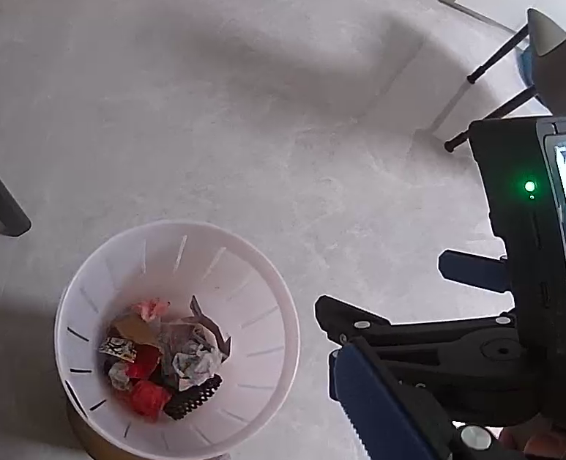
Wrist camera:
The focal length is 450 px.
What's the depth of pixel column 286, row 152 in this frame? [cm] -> 119.2 centimeters
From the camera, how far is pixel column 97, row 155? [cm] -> 101.4 centimeters
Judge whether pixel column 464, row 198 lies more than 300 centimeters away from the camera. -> No
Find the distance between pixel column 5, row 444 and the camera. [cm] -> 72.7 centimeters
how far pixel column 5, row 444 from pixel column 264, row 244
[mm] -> 747 millimeters
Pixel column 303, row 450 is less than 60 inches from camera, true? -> Yes
